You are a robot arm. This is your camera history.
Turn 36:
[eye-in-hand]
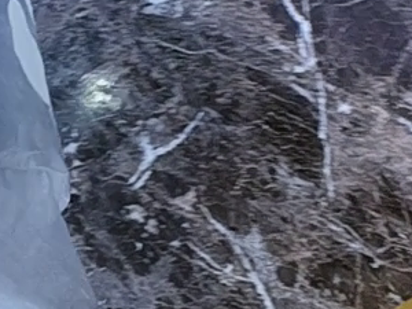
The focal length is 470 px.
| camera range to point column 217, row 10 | 339 millimetres |
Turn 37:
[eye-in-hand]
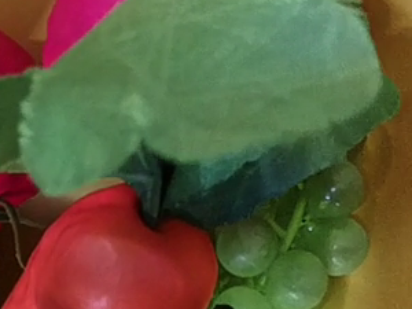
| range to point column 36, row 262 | 105 millimetres |
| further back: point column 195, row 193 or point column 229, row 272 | point column 229, row 272 |
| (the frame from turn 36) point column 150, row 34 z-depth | 339 millimetres |
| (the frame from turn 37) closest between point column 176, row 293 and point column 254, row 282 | point column 176, row 293 |
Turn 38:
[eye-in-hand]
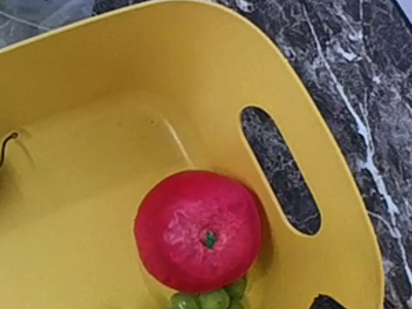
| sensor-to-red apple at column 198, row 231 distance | 248 millimetres |
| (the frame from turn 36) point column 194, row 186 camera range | 320 millimetres |
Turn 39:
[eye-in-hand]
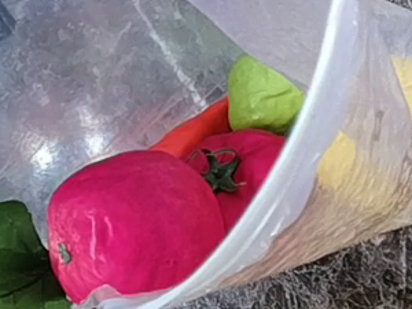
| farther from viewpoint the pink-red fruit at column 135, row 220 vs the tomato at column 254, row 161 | the tomato |
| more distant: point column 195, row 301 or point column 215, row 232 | point column 195, row 301 |
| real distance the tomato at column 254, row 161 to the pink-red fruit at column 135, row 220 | 75 millimetres |
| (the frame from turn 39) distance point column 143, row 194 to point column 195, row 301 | 174 millimetres |
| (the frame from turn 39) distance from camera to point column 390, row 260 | 298 millimetres |
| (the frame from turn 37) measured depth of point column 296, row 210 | 141 millimetres |
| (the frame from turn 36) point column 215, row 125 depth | 326 millimetres |
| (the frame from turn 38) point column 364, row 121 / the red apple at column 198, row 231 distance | 217 millimetres |
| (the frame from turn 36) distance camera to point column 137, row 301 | 310 millimetres |
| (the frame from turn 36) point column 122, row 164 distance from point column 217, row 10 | 132 millimetres |
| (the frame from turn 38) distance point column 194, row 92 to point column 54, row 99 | 85 millimetres |
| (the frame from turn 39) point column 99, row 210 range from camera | 169 millimetres |
